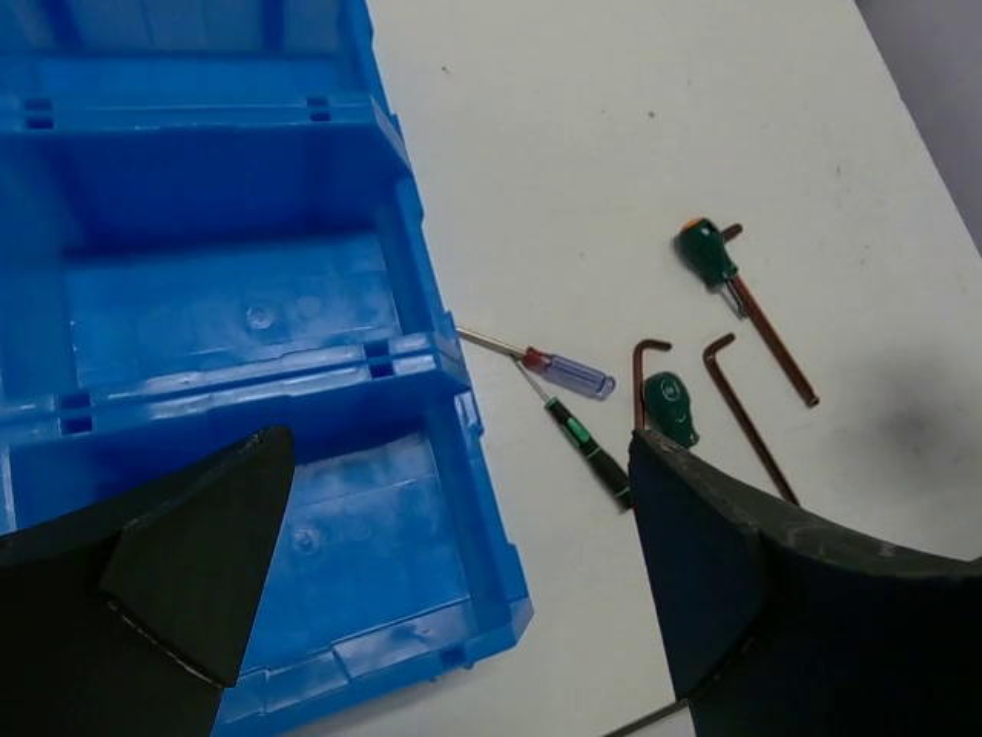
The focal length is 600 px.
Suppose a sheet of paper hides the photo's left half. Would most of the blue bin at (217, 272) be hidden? yes
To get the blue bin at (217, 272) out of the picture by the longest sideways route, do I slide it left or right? right
